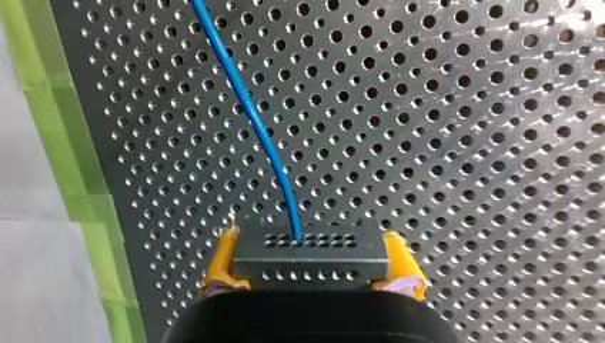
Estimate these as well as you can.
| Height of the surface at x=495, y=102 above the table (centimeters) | 0.0 |
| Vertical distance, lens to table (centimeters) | 30.6 |
